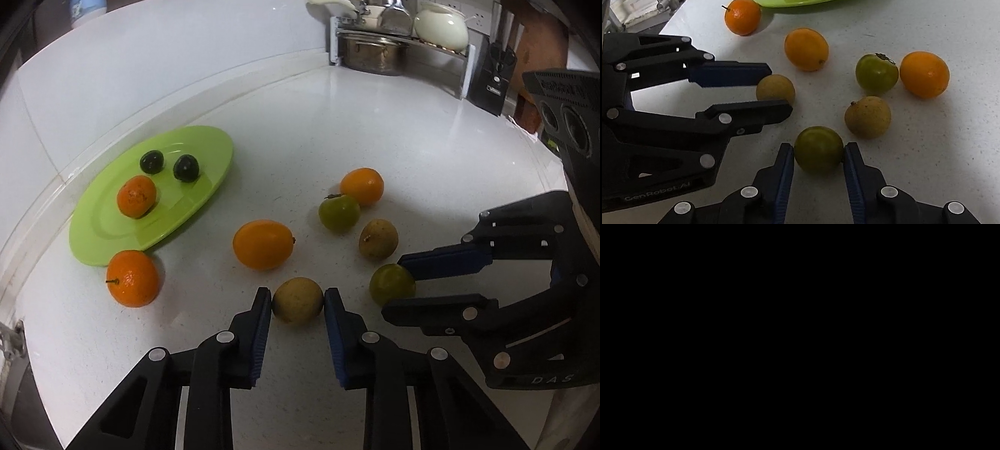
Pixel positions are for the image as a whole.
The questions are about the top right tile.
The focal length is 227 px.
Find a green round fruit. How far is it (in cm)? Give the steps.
Pixel: (818, 150)
Opposite edges: (818, 126), (818, 175)
Size in the image = 175 − 126 = 49 px
True size ≈ 2.6 cm
Distance = focal length × true size / size in the image = 227 × 2.6 / 49 = 12.0 cm
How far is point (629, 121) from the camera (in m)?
0.07
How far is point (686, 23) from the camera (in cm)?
29.1
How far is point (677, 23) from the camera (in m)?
0.30
